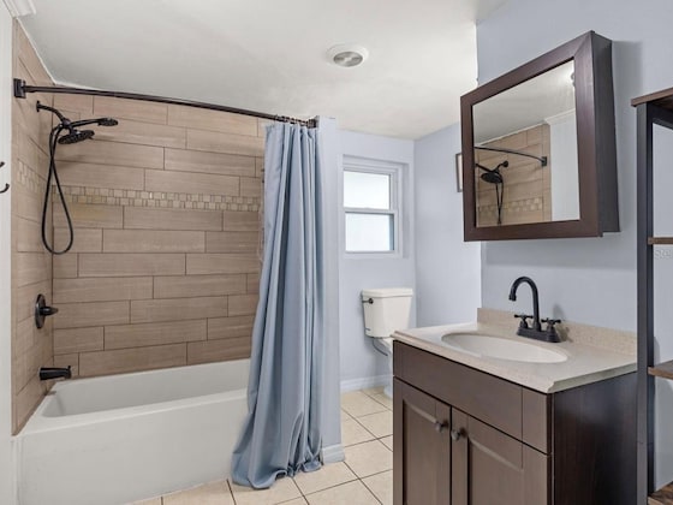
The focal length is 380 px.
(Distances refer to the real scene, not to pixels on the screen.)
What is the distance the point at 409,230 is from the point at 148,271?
7.36 feet

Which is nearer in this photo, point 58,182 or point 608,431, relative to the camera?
point 608,431

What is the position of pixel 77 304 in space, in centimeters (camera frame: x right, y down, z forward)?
(-163, 33, 232)

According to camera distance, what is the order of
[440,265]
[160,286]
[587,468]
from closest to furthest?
[587,468], [160,286], [440,265]

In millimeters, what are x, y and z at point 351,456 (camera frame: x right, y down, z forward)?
(90, 1246, 2306)

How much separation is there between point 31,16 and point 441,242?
2.95 m

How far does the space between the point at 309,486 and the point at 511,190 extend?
70.2 inches

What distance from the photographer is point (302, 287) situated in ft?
6.84

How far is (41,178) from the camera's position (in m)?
2.08

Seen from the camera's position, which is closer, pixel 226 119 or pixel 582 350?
pixel 582 350

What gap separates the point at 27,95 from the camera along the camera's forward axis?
184 cm

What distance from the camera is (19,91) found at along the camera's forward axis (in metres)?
1.67

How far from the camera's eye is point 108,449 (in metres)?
1.78

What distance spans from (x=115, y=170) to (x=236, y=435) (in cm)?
182

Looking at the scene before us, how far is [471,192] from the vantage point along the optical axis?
1769 millimetres

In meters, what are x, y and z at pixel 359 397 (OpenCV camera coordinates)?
(0.20, 1.24, 3.23)

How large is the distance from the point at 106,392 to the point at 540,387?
7.98 feet

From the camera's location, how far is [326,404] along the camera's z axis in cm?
226

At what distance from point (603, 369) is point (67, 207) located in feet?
9.16

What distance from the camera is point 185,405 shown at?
1.95 m

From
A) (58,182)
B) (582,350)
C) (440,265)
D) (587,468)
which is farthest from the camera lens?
(440,265)

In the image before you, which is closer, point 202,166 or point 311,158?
point 311,158

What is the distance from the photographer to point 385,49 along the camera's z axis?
1978mm
